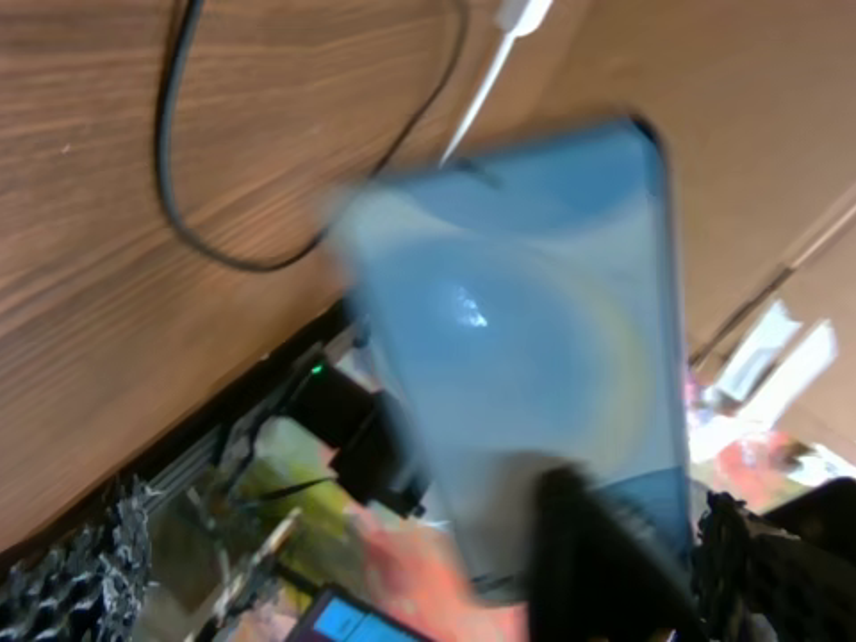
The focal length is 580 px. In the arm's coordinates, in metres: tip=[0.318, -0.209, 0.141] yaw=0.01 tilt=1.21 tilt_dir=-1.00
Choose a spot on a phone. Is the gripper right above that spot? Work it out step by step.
Phone: at (509, 255)
Where the gripper would land: left of the image
Gap right in the image ≈ 0.056 m
Gap up in the image ≈ -0.027 m
Image right, in the arm's axes = (cos(yaw), sin(yaw)) = (cos(0.01), sin(0.01)) = (1.000, 0.010)
Image up, in the arm's axes = (-sin(yaw), cos(yaw)) = (-0.010, 1.000)
Move = gap right · image right + gap up · image up = 0.056 · (1.000, 0.010) + (-0.027) · (-0.010, 1.000) = (0.056, -0.026) m
Goal = tip + move = (0.318, -0.209) + (0.056, -0.026) = (0.374, -0.235) m
Distance to move = √(0.056² + (-0.026)²) = 0.062 m
Lined up (within 0.02 m)? 0.062 ≥ 0.02, so no
